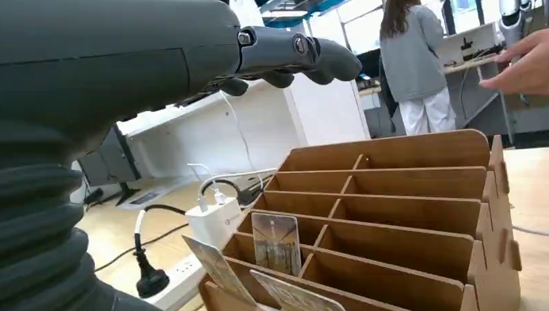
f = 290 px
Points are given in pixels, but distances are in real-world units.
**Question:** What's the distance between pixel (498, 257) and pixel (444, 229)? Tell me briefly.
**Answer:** About 3.3 cm, straight-line.

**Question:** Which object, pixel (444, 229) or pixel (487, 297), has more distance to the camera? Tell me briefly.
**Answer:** That's pixel (444, 229).

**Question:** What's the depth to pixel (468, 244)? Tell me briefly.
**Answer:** I'd estimate 15.4 cm.

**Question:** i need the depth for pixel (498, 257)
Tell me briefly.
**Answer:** Pixel (498, 257) sits about 17.2 cm away.

